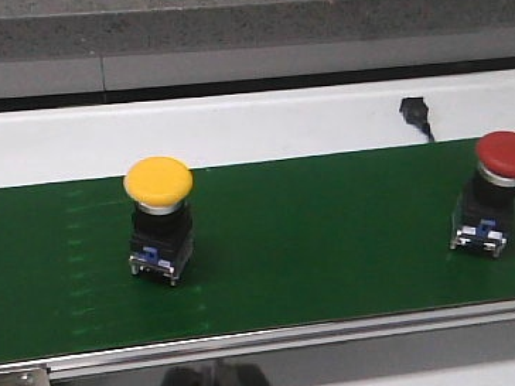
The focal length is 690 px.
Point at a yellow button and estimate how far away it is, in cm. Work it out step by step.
Location: (159, 181)
Edge pixels: (123, 182), (191, 182)
Span in the image = 191 - 123 = 68 px
Actual span ≈ 3.7 cm
Distance = focal length × actual span / span in the image = 690 × 3.7 / 68 = 37.5 cm
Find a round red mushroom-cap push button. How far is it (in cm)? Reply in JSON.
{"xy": [508, 153], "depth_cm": 39.9}
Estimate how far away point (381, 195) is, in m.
0.477
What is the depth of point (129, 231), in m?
0.456
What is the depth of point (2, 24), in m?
0.582
